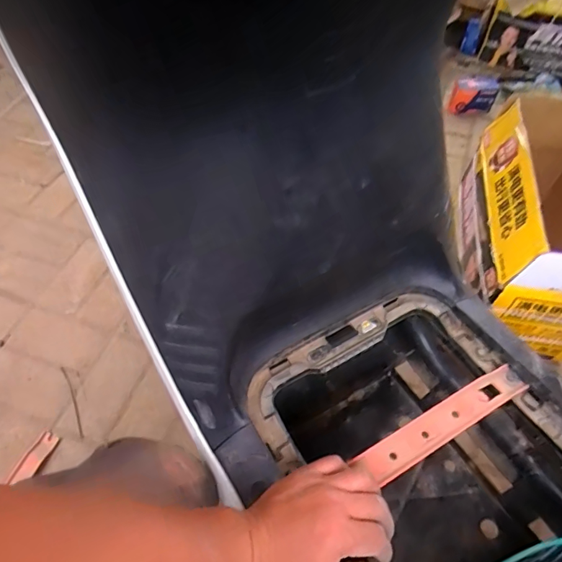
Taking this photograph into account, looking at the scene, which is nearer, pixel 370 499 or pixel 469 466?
pixel 370 499

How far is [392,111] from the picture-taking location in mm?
360

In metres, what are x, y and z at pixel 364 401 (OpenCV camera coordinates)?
(0.120, 0.173, 0.631)

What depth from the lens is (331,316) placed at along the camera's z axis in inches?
19.28

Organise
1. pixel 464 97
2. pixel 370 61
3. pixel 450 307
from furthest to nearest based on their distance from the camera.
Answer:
pixel 464 97, pixel 450 307, pixel 370 61

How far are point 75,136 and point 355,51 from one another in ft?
0.965

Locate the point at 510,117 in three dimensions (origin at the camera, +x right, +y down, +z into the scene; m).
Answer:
(0.423, -0.301, 0.819)

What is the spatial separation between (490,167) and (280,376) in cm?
62.3

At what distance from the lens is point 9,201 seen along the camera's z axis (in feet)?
3.671

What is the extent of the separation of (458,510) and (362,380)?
197 millimetres

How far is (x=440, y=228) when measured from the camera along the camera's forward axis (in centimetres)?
48.9

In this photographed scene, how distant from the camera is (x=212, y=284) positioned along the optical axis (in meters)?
0.381

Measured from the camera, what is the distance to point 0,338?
0.835m

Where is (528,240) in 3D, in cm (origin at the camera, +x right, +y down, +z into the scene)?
(37.1, -6.0, 66.7)

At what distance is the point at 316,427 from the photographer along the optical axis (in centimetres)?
60.7

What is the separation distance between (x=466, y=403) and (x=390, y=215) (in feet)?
0.679

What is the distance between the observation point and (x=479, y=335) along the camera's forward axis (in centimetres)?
50.2

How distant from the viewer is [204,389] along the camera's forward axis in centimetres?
43.1

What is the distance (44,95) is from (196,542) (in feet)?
1.260

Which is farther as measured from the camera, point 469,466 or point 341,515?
point 469,466

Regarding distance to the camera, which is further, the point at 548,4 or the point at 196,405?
the point at 548,4

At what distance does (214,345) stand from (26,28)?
0.275m

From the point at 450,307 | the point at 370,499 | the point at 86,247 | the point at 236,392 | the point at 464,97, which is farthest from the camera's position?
the point at 464,97
